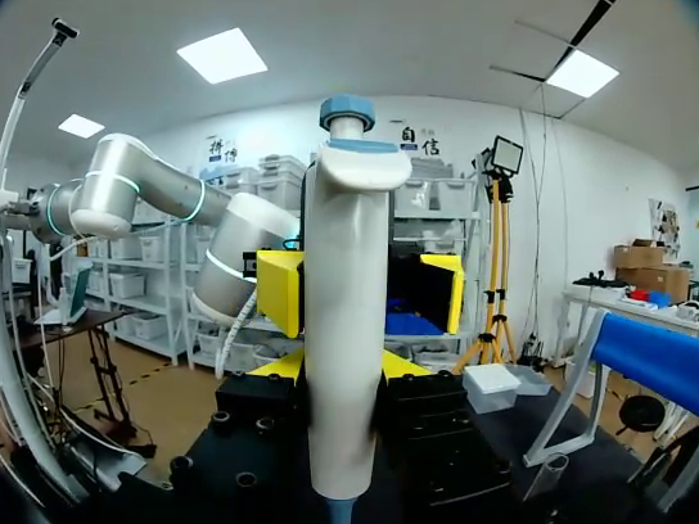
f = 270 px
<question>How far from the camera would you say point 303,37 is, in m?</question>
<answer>1.461m</answer>
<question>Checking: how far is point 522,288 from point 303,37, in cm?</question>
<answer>284.0cm</answer>
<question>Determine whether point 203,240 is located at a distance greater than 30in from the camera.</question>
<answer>Yes</answer>
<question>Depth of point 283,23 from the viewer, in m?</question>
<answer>1.280m</answer>
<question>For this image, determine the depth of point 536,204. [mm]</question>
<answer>2156mm</answer>
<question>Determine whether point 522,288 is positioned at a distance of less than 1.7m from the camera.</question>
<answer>No</answer>
